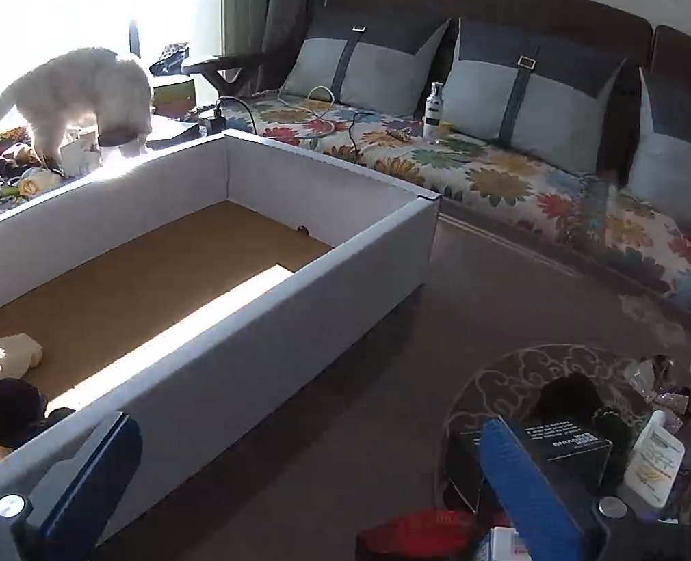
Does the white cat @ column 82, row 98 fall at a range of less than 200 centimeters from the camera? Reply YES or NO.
YES
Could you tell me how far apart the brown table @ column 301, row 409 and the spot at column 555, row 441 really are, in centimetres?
18.5 centimeters
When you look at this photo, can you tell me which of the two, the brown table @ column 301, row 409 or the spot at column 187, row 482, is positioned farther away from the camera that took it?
the brown table @ column 301, row 409
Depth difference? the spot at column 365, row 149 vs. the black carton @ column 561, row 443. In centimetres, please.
78.1 centimeters
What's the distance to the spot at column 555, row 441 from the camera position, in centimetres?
24.0 centimeters
